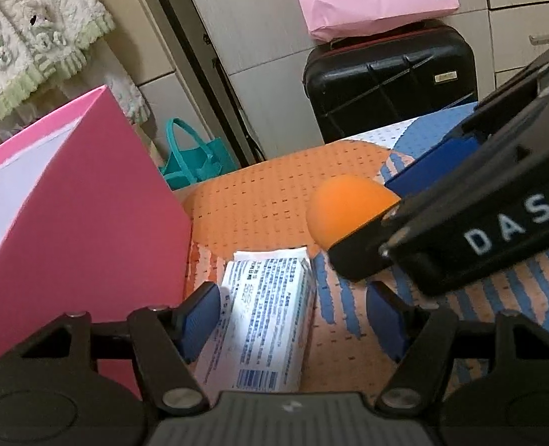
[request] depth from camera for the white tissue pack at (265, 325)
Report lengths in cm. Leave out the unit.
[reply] 14.8
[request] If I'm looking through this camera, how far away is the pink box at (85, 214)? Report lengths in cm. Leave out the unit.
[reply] 13.7
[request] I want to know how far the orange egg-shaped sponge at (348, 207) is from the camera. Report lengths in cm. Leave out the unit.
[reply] 15.9
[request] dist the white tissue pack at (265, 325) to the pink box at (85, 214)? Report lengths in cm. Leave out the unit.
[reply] 8.5
